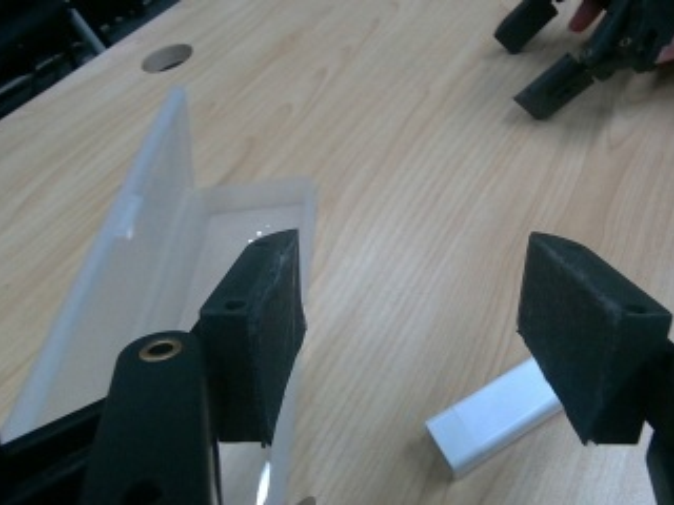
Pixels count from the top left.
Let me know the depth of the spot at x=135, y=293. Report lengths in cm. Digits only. 19.9
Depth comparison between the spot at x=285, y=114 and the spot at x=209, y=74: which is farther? spot at x=209, y=74
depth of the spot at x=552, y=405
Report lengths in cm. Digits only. 16.4
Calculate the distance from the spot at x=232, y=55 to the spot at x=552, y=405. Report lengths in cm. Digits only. 38.0
